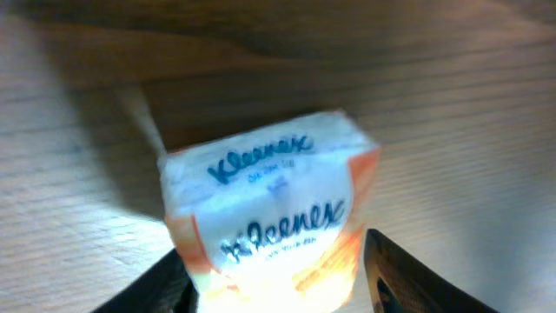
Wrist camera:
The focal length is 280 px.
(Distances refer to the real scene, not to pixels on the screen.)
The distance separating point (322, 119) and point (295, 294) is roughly 5.0 cm.
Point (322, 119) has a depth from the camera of 7.9 cm.
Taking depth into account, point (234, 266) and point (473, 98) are 9.7 cm apart.
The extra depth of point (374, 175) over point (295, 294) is 2.6 cm.
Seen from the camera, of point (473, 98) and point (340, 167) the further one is point (473, 98).
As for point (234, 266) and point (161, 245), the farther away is point (161, 245).
